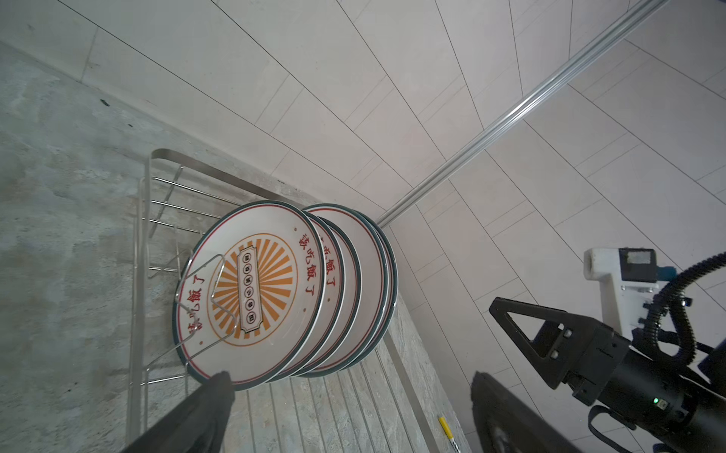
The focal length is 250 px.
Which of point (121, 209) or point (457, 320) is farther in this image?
point (457, 320)

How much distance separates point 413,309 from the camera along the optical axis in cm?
87.2

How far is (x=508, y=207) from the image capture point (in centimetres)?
74.8

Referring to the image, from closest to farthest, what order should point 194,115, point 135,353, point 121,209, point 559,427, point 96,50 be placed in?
point 135,353 → point 121,209 → point 96,50 → point 194,115 → point 559,427

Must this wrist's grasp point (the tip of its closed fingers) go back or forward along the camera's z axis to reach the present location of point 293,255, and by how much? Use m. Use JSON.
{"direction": "forward", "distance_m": 0.177}

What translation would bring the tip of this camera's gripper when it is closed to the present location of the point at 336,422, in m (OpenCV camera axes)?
(-0.022, 0.193, 0.260)

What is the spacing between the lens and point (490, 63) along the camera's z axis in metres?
0.584

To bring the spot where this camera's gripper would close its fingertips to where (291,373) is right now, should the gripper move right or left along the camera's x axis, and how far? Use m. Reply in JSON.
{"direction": "left", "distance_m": 0.054}

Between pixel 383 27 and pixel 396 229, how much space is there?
619 mm

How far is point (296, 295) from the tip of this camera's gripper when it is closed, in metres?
0.170

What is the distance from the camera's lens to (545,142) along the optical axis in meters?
0.715

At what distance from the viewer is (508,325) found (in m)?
0.282

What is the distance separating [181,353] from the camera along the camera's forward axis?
25.9cm

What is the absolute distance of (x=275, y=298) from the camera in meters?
0.262

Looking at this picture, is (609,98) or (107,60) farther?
(609,98)

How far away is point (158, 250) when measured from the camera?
0.988ft

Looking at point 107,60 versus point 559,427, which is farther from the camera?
point 559,427

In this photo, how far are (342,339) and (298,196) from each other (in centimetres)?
42.5

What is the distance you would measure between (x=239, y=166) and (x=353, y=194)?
1.140 feet

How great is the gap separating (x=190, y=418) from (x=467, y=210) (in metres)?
0.875

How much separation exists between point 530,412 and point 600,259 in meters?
0.286

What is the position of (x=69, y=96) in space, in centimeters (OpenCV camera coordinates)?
(-35.0, -16.5, 31.3)

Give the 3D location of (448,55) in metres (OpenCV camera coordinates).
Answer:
(0.203, -0.362, 0.535)

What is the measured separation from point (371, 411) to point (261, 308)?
0.918 ft

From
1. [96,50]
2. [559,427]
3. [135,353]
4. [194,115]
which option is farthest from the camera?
[559,427]

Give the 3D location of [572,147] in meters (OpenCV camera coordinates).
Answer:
(0.588, -0.227, 0.675)

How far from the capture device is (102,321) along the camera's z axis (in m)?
0.231
